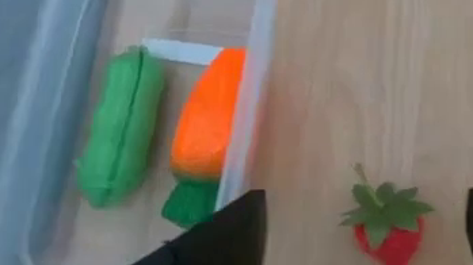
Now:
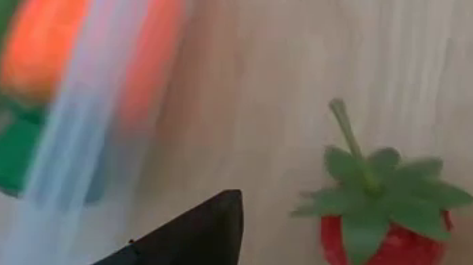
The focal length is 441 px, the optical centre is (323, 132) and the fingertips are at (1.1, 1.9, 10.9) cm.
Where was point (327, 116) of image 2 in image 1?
[352, 171]
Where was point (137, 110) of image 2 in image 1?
[250, 174]
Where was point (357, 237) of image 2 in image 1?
[374, 234]
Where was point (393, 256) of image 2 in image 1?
[393, 242]
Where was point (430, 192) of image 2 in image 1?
[410, 207]
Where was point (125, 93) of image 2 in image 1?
[247, 167]
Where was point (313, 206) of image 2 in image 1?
[349, 219]
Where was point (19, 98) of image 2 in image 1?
[185, 174]
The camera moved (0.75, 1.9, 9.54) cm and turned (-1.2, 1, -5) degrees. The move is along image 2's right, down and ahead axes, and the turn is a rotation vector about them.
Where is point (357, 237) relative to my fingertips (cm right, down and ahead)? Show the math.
In image 1: (374, 234)
Lens distortion: small
With the camera's turn undone = (374, 234) rotated by (1.2, -1, 5) degrees = (357, 228)
Parallax in y = 228 - 237 = -9 px, too small to triangulate
Depth by eye: about 9.5 cm
Right of the camera = (x - centre x) * depth / focal length = (357 - 323) * 9.5 / 441 = 0.7 cm
Down from the camera = (y - centre y) * depth / focal length = (237 - 132) * 9.5 / 441 = 2.3 cm
From the fingertips = (right, down, depth) - fingertips = (0.7, 2.3, 9.5) - (1.1, 1.9, 10.9) = (-0.4, 0.4, -1.4) cm
Between the fingers? yes
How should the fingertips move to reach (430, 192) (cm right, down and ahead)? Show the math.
In image 1: (410, 207)
Lens distortion: small
With the camera's turn undone = (410, 207) rotated by (1.2, -1, 5) degrees = (395, 204)
Parallax in x = 395 - 430 = -35 px
Pixels from centre = 395 - 323 = 72 px
Depth = (focal length * move right - pixels from centre * move ahead) / parallax = (441 * 0.75 - 72 * 9.54) / (-35) = (330.75 - 686.88) / (-35) = -356.13 / (-35) = 10.2 cm
Right of the camera = (x - centre x) * depth / focal length = (430 - 323) * 10.2 / 441 = 2.5 cm
Down from the camera = (y - centre y) * depth / focal length = (192 - 132) * 10.2 / 441 = 1.4 cm
From the fingertips = (right, down, depth) - fingertips = (2.5, 1.4, 10.2) - (1.1, 1.9, 10.9) = (1.4, -0.5, -0.7) cm
Between the fingers? yes
